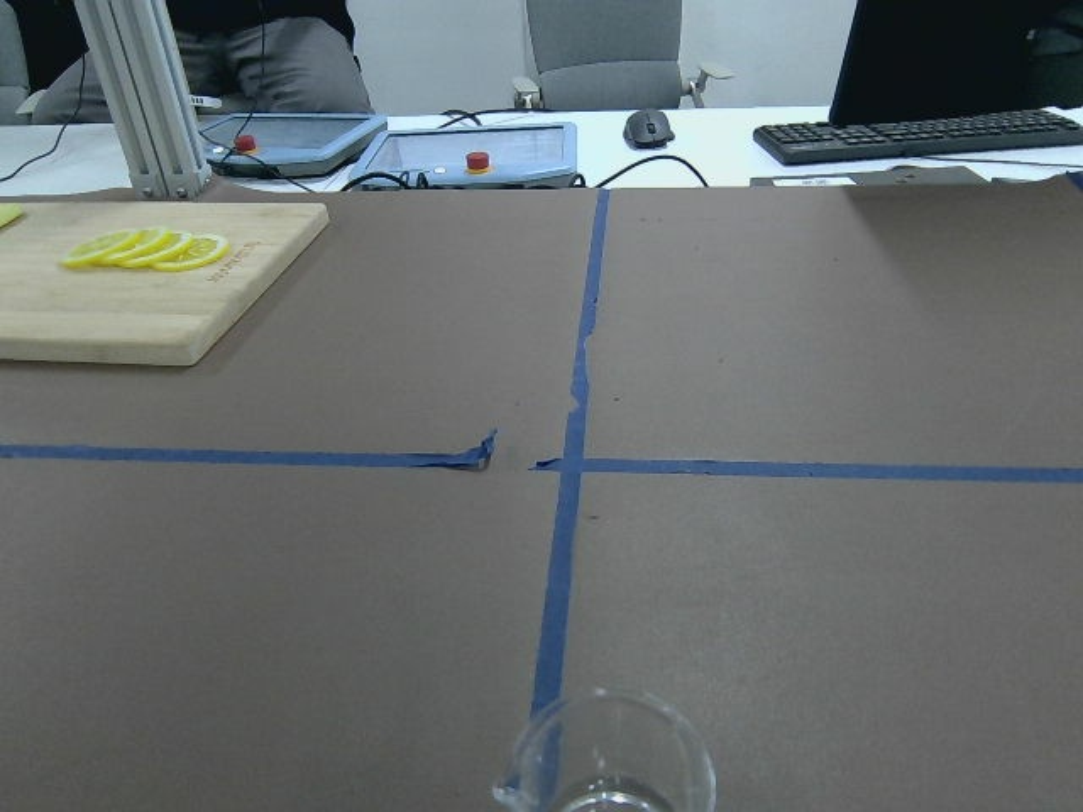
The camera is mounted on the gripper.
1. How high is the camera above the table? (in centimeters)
24.4 centimeters
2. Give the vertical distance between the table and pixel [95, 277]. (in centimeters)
1.8 centimeters
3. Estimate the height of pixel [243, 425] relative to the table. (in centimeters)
0.0 centimeters
